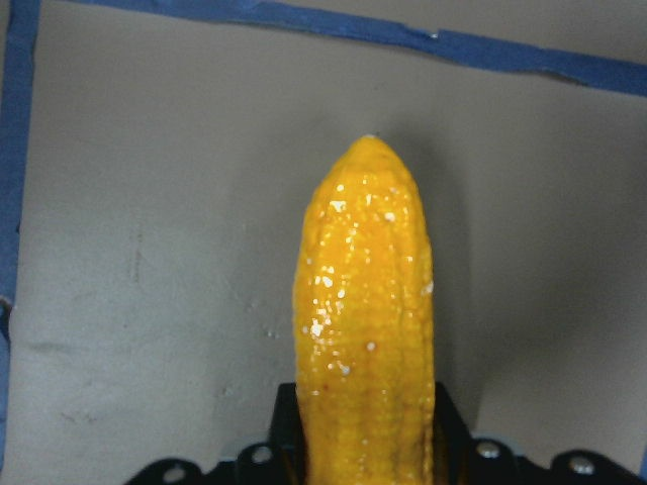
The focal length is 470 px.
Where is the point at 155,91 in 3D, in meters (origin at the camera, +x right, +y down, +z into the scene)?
(-0.056, -0.048, 0.150)

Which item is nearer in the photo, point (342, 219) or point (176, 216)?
point (342, 219)

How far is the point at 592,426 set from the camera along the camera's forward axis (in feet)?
0.54

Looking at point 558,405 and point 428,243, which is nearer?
point 428,243

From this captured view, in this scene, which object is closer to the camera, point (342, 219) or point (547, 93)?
point (342, 219)

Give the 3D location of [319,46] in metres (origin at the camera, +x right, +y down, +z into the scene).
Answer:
(-0.003, -0.061, 0.148)

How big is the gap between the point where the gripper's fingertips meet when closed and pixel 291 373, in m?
0.03

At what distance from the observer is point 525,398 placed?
16.3cm

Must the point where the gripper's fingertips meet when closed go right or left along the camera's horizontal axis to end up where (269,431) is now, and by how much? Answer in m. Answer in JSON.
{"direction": "left", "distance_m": 0.027}

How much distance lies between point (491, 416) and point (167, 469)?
0.11 m

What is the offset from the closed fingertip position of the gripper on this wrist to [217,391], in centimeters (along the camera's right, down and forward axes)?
(-5.0, -0.7, 0.3)

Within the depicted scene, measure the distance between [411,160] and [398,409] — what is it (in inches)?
3.03

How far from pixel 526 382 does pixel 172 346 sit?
0.404 feet

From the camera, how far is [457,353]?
160 millimetres

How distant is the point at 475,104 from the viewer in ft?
0.49

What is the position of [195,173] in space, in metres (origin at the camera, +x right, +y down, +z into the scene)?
(-0.044, -0.022, 0.153)

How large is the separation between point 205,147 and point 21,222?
67 millimetres

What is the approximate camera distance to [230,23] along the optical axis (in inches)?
5.80

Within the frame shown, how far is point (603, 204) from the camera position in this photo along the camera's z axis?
15.5cm

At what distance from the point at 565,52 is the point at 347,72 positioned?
7.0cm

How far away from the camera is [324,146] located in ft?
0.50

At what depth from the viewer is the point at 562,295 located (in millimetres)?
158

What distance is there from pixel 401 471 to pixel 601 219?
0.339 ft

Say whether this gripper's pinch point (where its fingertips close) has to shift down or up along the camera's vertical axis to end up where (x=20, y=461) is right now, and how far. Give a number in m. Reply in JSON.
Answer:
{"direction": "down", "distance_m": 0.020}

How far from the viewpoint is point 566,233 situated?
0.511 feet
